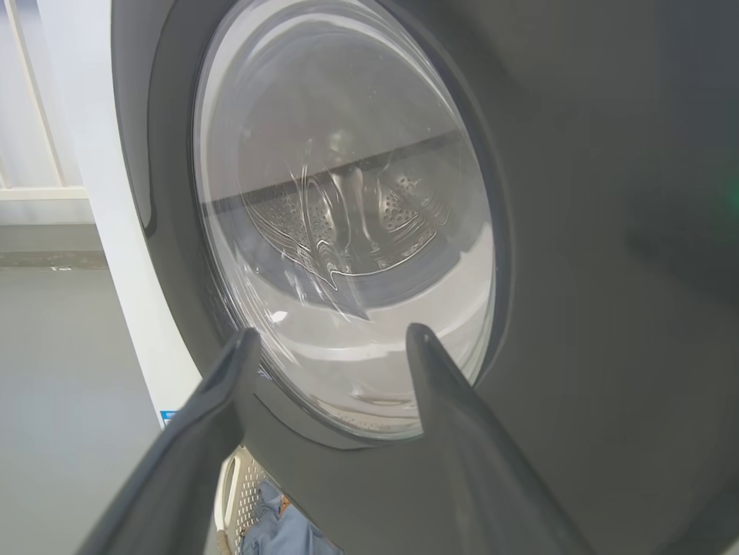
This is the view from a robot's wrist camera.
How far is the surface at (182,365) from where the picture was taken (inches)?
19.7in.
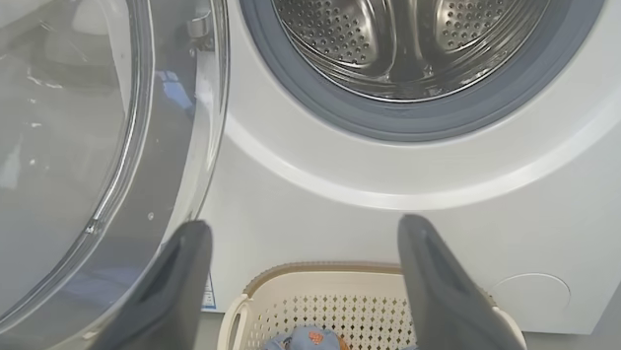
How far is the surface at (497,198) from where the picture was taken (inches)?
20.5in.
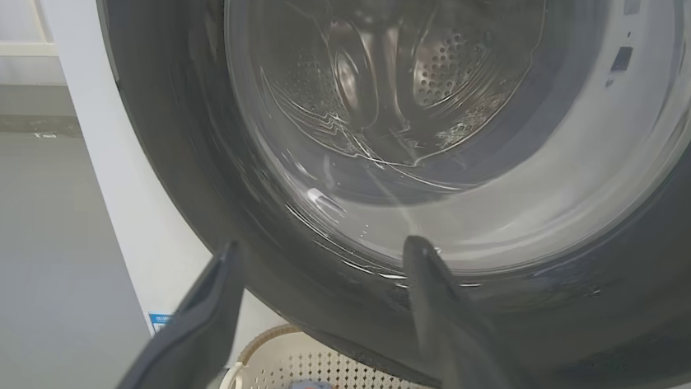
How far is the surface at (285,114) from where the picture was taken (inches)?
15.1in.
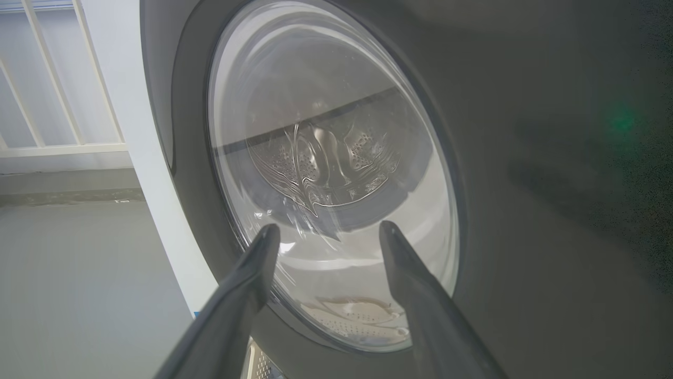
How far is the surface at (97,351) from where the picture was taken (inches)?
21.4in.
